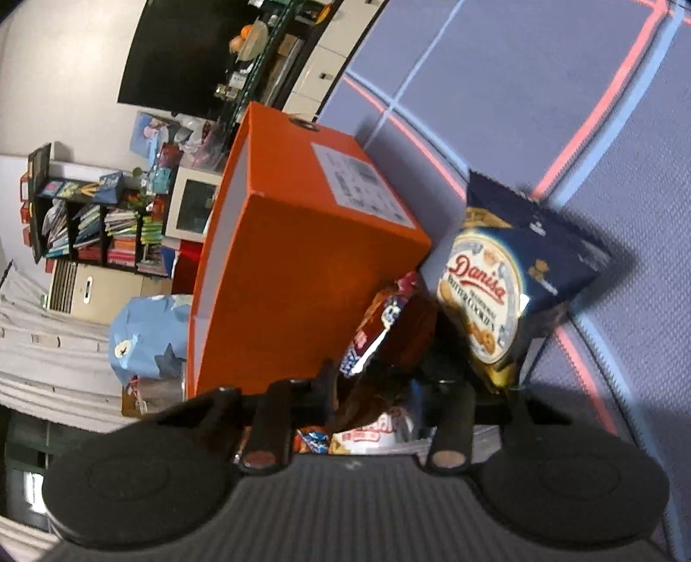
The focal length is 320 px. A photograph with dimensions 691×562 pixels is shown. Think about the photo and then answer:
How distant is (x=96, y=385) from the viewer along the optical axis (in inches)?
64.15

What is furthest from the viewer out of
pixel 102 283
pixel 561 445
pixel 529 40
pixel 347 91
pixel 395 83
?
pixel 102 283

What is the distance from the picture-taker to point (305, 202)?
0.14m

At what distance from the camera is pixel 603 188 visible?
0.10 metres

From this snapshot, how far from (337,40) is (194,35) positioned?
0.74 meters

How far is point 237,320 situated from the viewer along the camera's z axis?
177 millimetres

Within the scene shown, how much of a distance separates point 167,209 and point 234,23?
108.6cm

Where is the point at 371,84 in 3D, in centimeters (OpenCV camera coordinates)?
(1.5, -20.5, 28.1)

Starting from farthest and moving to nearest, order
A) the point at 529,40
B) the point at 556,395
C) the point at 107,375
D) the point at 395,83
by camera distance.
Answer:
the point at 107,375 > the point at 395,83 > the point at 529,40 > the point at 556,395

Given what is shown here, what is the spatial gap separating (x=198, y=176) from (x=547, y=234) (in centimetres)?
174.1

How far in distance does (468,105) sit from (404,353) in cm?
15.5

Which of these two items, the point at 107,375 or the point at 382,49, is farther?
the point at 107,375

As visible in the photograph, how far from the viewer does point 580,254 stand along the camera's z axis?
93mm

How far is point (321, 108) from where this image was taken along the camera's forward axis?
1291 mm

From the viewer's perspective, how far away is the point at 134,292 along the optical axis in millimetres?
2041

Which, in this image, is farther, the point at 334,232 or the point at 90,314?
the point at 90,314

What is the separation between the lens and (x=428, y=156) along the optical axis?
19.6 centimetres

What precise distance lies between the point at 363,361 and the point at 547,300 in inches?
2.69

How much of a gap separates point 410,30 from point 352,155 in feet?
0.51

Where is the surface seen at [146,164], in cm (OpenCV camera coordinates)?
(-142.3, -82.6, 171.9)

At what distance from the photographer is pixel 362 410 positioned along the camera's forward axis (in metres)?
0.12

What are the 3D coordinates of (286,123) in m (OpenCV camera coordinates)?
(-0.057, -0.131, 0.231)

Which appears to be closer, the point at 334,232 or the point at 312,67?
the point at 334,232
